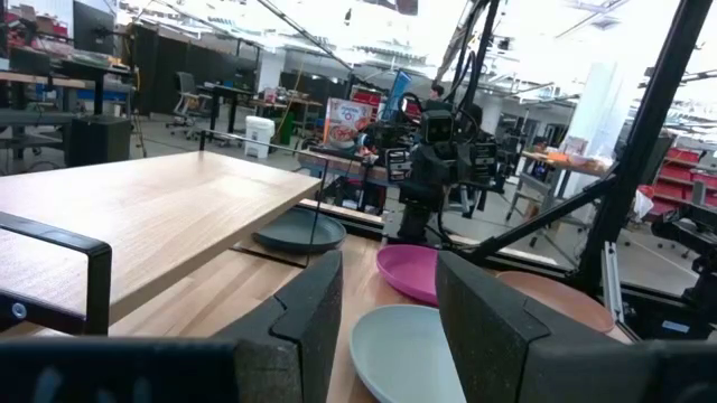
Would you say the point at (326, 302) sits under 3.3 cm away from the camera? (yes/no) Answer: no
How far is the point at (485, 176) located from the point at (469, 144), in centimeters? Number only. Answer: 5.9
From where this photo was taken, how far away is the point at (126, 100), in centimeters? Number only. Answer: 408.9
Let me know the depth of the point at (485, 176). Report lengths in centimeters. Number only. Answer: 60.5
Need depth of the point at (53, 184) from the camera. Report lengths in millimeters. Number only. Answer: 302
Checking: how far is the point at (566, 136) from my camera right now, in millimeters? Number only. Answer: 4374
